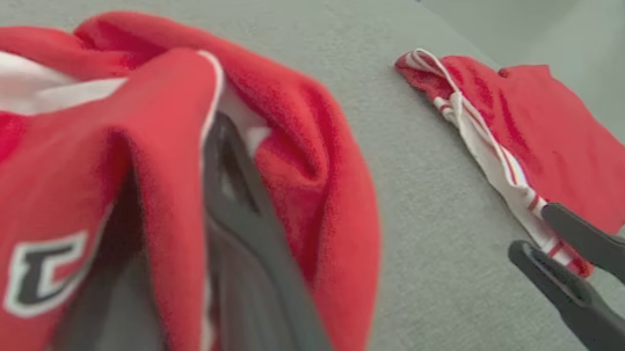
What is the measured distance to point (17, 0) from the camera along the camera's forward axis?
0.30m

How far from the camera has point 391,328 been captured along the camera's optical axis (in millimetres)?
292

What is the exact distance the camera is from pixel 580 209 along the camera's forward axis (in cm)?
40.9

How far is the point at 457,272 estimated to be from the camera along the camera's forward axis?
0.34m

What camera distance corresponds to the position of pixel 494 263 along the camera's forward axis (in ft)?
1.20

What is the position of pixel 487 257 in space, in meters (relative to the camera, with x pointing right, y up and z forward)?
(0.098, -0.046, 0.367)

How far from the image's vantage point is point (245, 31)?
0.40 m

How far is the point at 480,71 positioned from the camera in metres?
0.47

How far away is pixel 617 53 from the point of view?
2217mm

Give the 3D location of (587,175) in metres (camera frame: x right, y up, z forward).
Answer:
(0.186, 0.002, 0.446)

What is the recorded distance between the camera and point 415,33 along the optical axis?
54.2 centimetres

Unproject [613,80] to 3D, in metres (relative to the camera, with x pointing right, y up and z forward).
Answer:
(0.937, 0.310, 2.013)
